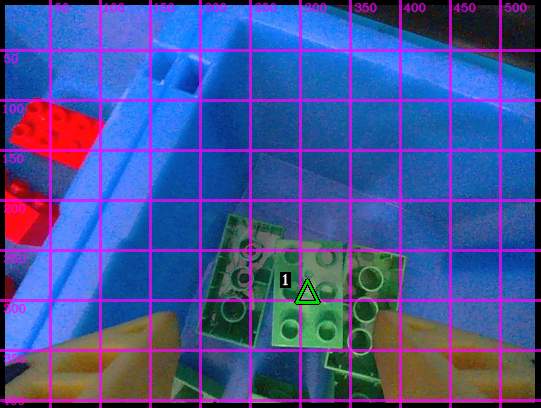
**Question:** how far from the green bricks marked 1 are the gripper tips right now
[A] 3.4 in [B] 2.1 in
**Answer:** B

